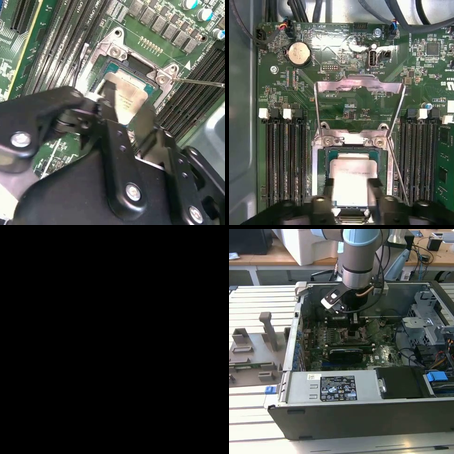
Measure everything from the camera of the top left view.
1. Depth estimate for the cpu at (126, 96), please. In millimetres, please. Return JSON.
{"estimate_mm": 165}
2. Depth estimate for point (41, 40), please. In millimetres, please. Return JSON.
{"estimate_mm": 145}
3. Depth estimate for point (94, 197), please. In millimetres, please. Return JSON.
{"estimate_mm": 64}
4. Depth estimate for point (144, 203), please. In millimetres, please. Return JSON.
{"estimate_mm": 63}
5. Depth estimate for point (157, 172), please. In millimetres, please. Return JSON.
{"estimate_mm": 90}
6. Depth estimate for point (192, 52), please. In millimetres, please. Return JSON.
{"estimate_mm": 155}
